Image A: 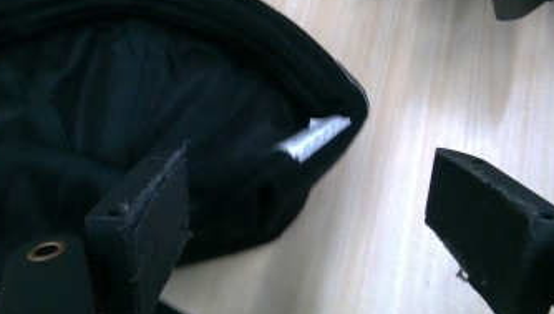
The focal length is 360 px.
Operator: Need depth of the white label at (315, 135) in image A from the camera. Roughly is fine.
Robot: 0.14 meters.
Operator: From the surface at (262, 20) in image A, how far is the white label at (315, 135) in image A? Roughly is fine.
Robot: 0.09 meters.
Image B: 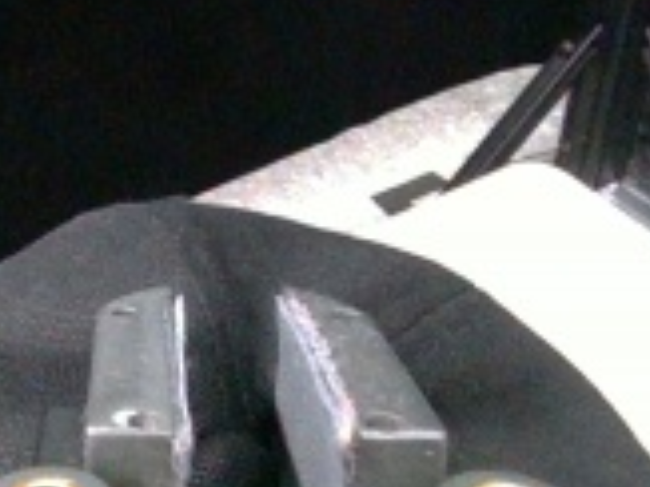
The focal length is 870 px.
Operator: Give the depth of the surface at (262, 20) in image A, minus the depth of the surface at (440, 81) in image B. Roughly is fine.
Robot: -1.24 meters.
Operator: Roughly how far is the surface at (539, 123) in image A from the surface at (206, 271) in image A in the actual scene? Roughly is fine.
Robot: 0.21 meters.
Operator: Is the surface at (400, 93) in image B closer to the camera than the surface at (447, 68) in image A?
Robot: No.
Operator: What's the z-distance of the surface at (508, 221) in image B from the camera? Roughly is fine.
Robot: 0.55 meters.
